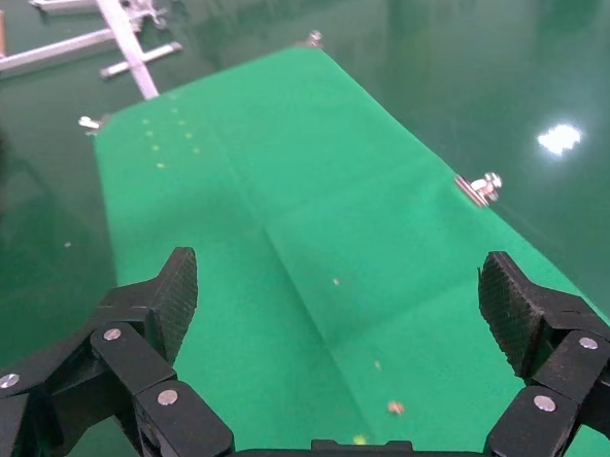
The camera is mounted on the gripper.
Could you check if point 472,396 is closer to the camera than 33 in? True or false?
True.
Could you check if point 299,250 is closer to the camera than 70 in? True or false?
True.
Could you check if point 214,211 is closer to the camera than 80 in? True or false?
True.
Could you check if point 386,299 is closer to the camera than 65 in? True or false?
True.
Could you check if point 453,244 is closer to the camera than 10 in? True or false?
False.
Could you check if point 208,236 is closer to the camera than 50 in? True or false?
True.
